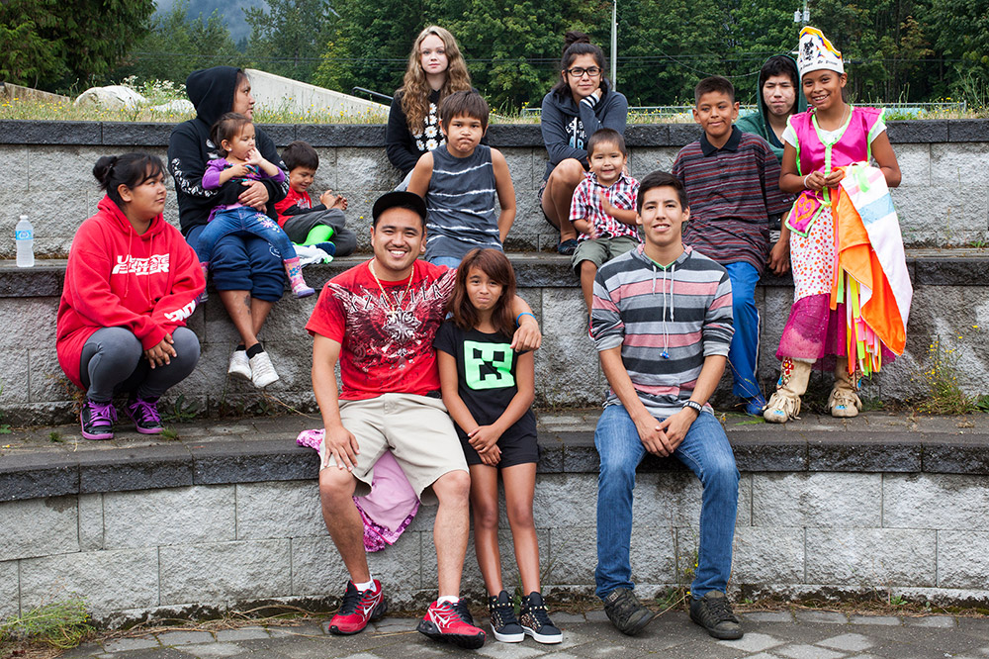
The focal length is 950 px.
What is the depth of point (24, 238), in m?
5.25
